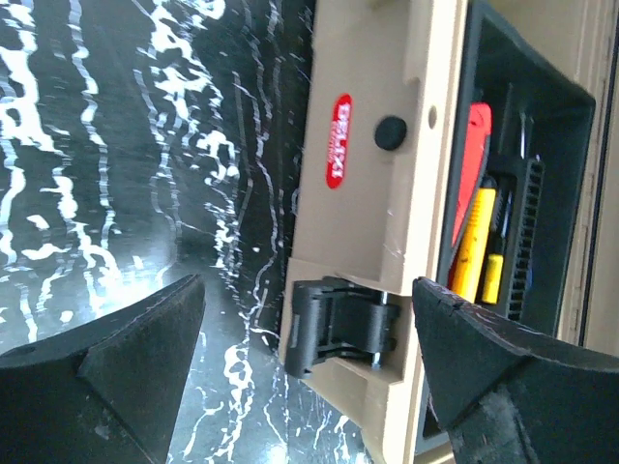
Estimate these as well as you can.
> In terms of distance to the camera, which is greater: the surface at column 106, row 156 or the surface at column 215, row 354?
surface at column 215, row 354
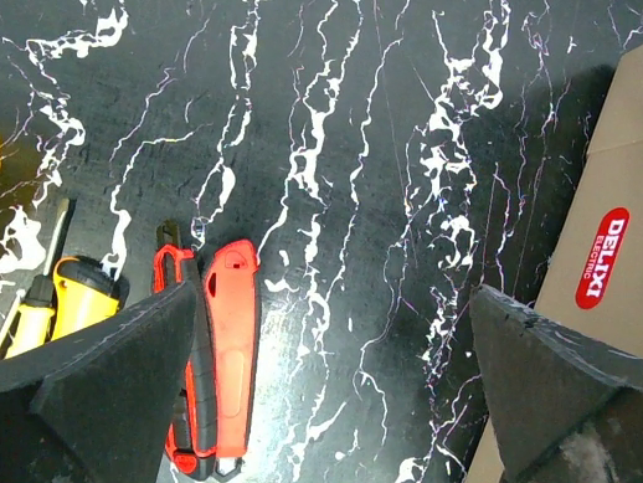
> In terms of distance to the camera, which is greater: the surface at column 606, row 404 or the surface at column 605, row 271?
surface at column 605, row 271
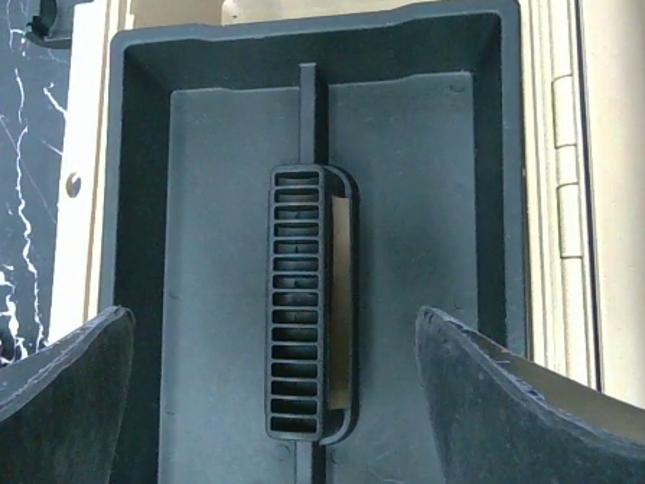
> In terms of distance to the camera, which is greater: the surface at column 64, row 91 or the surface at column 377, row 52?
surface at column 64, row 91
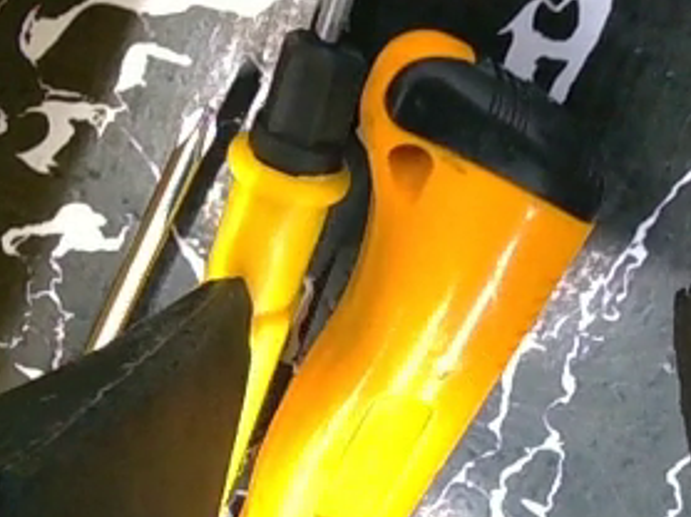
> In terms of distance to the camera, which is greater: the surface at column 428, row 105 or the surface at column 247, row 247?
surface at column 247, row 247
